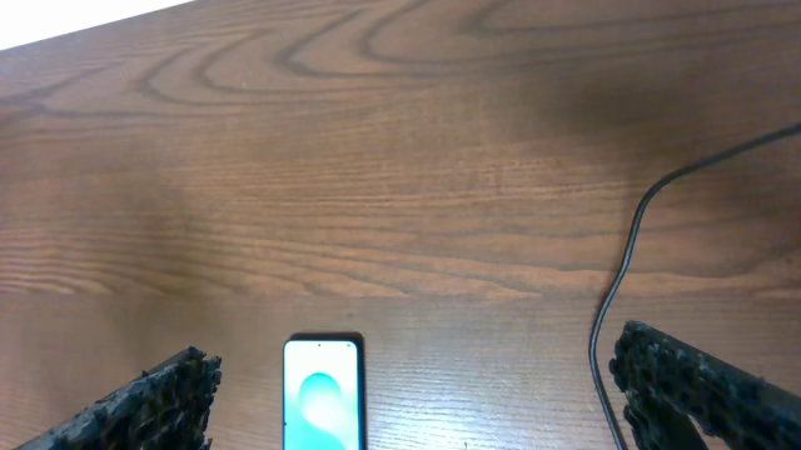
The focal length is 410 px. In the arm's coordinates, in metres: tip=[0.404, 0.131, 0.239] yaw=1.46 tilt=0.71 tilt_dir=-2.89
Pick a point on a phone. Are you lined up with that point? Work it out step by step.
Phone: pixel (323, 355)
Spot straight below the gripper: (487, 333)
Error right in the picture ~ -0.142 m
Error up in the picture ~ -0.021 m
Picture right, in the arm's axes = (cos(yaw), sin(yaw)) = (cos(1.46), sin(1.46)) = (0.111, 0.994)
Picture up, in the arm's axes = (-sin(yaw), cos(yaw)) = (-0.994, 0.111)
Move = error right * picture right + error up * picture up = -0.142 * (0.111, 0.994) + (-0.021) * (-0.994, 0.111) = (0.005, -0.143) m
New position = tip + move = (0.404, 0.131) + (0.005, -0.143) = (0.409, -0.012) m
Length of the move = sqrt(0.005**2 + (-0.143)**2) = 0.143 m
Lined up (within 0.02 m)? 0.143 >= 0.02, so no
